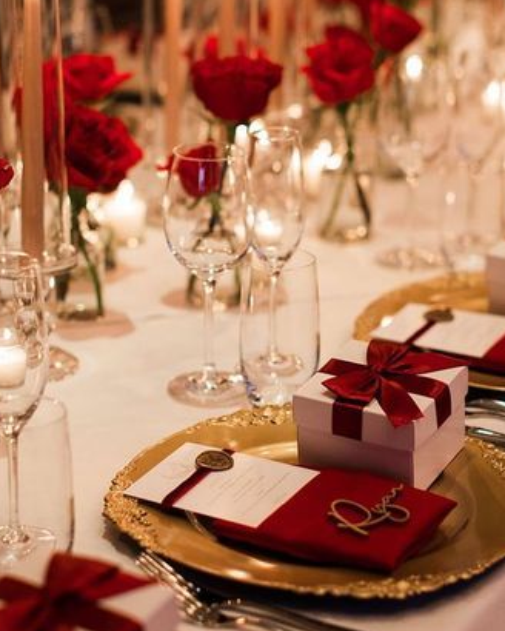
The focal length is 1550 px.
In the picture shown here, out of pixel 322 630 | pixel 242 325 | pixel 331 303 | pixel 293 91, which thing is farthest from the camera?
pixel 293 91

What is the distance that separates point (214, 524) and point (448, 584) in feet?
0.72

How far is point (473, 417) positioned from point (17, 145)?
0.67 m

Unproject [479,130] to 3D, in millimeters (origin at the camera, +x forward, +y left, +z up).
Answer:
(2261, -334, 272)

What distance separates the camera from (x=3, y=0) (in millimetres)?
1826

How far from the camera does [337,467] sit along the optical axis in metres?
1.52

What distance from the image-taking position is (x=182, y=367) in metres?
1.87

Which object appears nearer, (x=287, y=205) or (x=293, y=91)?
(x=287, y=205)

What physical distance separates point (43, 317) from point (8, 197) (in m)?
0.62

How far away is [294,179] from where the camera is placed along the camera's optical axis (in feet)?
5.93

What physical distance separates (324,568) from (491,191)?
1271mm

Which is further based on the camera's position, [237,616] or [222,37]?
[222,37]

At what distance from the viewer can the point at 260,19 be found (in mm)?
2737

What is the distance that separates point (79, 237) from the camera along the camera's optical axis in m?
1.92

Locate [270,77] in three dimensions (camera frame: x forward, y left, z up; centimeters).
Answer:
(194, -2, 30)

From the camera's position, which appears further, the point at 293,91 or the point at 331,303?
the point at 293,91

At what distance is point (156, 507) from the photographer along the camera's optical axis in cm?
146

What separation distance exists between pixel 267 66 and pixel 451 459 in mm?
627

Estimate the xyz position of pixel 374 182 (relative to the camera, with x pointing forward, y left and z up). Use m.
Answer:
(2.52, -0.20, 0.22)

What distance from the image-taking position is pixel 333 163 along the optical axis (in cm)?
230

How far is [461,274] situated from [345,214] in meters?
0.33

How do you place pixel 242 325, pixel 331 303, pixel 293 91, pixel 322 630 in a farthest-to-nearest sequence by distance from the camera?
pixel 293 91, pixel 331 303, pixel 242 325, pixel 322 630

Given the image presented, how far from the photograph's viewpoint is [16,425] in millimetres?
1306
